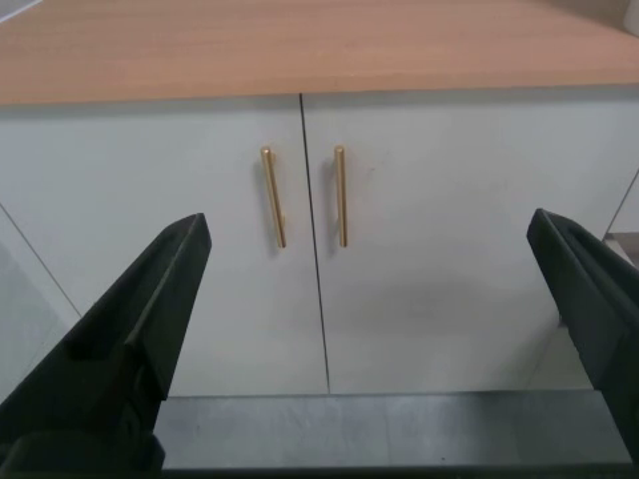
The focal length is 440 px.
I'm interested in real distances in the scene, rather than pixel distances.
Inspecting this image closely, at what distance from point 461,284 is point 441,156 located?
0.233m

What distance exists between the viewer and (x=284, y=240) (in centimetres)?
55.3

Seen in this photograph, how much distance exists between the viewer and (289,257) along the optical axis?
0.595 m

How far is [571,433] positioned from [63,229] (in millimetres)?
998

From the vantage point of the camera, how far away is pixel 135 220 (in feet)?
1.814

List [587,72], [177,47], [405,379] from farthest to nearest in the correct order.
[405,379], [177,47], [587,72]

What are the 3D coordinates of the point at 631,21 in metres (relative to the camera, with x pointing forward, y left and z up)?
(0.483, -0.361, 0.252)

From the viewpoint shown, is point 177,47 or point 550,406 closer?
point 177,47

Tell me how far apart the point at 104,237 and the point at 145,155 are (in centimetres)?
15.7

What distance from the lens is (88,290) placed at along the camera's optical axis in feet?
2.142

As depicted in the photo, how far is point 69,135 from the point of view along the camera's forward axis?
18.44 inches

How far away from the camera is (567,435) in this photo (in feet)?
2.840

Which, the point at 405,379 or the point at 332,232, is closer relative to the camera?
the point at 332,232

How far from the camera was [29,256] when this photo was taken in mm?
606

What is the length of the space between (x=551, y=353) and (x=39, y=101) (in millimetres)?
842

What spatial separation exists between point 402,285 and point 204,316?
311mm

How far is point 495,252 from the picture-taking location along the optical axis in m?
0.586

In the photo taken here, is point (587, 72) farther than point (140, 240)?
No

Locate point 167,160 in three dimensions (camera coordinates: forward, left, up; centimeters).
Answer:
(48.8, 16.9, 8.8)

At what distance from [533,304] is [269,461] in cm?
59.7

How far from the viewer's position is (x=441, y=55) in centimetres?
42.3

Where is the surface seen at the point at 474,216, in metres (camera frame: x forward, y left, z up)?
(0.540, -0.195, 0.030)

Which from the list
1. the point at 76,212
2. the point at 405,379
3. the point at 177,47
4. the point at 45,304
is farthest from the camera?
the point at 405,379
